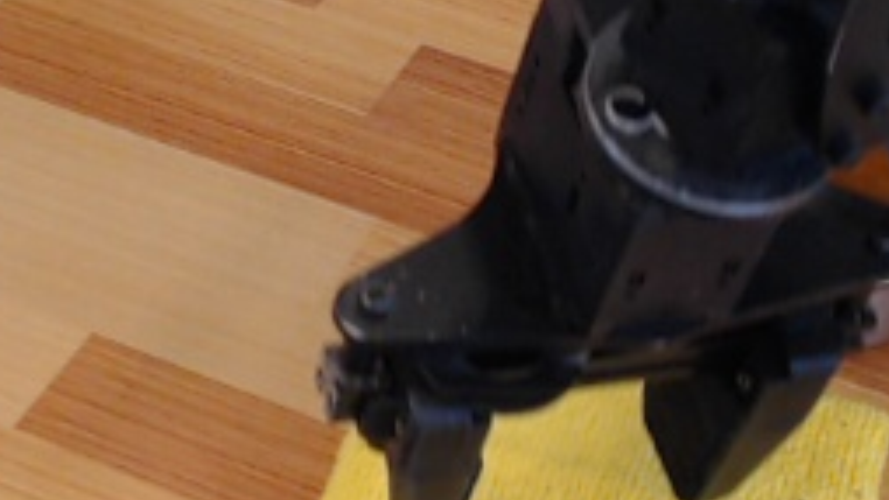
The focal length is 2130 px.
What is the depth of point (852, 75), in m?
0.280
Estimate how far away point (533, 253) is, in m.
0.350
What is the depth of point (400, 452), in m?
0.357
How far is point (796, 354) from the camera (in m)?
0.367
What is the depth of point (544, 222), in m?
0.350
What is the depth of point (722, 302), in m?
0.346
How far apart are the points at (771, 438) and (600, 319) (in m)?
0.065
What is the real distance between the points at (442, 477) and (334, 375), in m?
0.027
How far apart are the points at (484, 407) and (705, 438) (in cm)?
6.1
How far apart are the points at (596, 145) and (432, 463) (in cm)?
7.1
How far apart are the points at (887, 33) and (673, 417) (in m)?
0.146
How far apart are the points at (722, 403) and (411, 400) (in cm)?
6.8
